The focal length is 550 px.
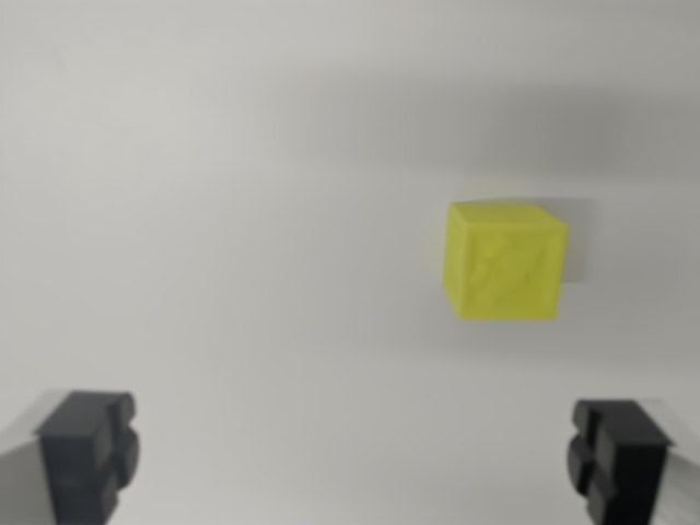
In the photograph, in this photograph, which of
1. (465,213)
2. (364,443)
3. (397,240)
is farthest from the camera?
(364,443)

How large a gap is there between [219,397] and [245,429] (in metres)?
0.03

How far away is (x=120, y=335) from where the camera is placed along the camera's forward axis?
14.40 inches

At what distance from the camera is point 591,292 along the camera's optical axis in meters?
0.36

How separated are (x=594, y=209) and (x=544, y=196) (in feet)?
0.11

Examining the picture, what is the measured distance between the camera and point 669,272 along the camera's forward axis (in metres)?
0.36

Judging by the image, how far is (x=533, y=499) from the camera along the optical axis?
41.2 centimetres

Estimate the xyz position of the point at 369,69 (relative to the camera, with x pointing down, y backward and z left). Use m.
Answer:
(-0.111, -0.317, -0.006)

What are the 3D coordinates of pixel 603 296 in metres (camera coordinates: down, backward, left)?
(0.021, -0.362, -0.159)

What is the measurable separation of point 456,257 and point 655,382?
0.600 ft

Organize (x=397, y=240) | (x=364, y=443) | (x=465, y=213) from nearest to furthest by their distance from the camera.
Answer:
(x=465, y=213), (x=397, y=240), (x=364, y=443)

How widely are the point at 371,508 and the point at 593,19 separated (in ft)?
1.16

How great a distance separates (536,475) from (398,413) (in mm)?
114

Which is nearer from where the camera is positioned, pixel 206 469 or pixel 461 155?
pixel 461 155

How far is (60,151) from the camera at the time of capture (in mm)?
330

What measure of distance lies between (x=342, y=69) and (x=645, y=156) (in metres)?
0.19

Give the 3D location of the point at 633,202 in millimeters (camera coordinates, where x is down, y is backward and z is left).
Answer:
(-38, -343, -169)

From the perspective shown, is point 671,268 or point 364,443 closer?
point 671,268

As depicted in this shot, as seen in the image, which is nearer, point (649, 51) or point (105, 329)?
point (649, 51)

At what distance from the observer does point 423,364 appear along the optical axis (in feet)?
1.23

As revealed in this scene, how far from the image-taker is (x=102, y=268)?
1.154 feet

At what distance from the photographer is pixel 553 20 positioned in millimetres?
310

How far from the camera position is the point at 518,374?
379 mm
